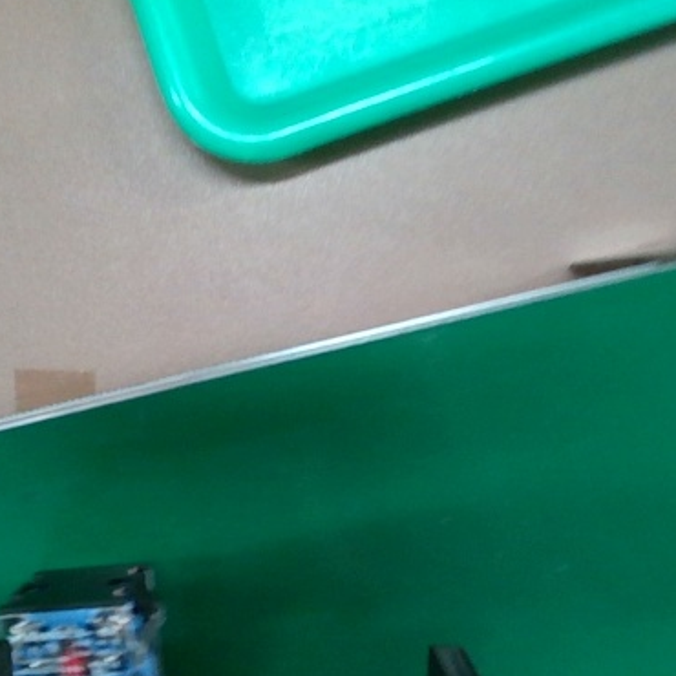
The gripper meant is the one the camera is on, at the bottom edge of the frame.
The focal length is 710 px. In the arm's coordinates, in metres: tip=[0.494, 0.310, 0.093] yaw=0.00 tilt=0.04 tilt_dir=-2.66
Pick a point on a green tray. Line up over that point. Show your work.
Green tray: at (415, 57)
Going straight down, the gripper lands at: (235, 615)
Error right in the image ≈ 0.056 m
Error up in the image ≈ 0.162 m
Image right, in the arm's axes = (cos(yaw), sin(yaw)) = (cos(0.00), sin(0.00)) = (1.000, 0.000)
Image up, in the arm's axes = (-sin(yaw), cos(yaw)) = (0.000, 1.000)
Move = error right * image right + error up * image up = 0.056 * (1.000, 0.000) + 0.162 * (0.000, 1.000) = (0.056, 0.162) m
Goal = tip + move = (0.494, 0.310) + (0.056, 0.162) = (0.550, 0.472) m
Length of the move = sqrt(0.056^2 + 0.162^2) = 0.171 m
Lined up already (within 0.02 m)? 0.171 >= 0.02, so no
